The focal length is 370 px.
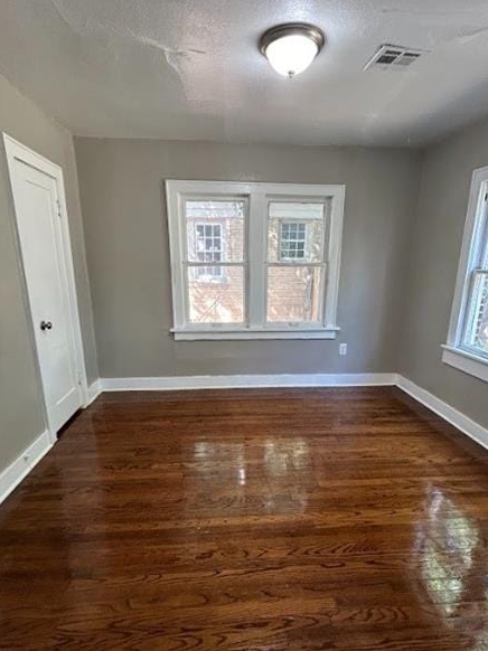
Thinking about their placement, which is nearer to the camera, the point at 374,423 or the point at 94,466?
the point at 94,466

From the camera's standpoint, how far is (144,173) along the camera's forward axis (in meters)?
3.61

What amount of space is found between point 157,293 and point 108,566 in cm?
263

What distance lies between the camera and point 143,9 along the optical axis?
176 centimetres

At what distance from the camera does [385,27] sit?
6.11ft

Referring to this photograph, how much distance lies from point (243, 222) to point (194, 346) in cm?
137

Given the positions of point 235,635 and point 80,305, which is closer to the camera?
point 235,635

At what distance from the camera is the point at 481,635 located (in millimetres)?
1284

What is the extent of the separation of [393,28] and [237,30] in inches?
29.1

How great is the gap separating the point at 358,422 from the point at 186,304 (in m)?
2.05

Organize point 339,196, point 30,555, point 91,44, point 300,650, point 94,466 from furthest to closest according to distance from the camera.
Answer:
point 339,196
point 94,466
point 91,44
point 30,555
point 300,650

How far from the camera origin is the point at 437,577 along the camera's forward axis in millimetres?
1546

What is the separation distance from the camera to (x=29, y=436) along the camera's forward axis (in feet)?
8.14

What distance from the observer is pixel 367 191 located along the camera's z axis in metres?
3.79

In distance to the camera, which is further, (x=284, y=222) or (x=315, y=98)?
(x=284, y=222)

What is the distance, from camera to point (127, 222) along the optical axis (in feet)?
12.0

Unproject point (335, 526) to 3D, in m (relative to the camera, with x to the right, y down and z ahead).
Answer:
(0.49, 1.09, 1.87)

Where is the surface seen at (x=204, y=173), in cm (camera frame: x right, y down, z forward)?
(-38, -142, 365)

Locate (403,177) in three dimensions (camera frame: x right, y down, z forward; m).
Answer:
(1.60, -1.46, 3.80)

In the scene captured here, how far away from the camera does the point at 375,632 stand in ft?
4.24

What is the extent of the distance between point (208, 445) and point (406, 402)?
212 centimetres

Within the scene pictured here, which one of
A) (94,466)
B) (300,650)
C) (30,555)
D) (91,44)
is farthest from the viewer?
(94,466)

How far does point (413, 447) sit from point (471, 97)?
8.10 feet
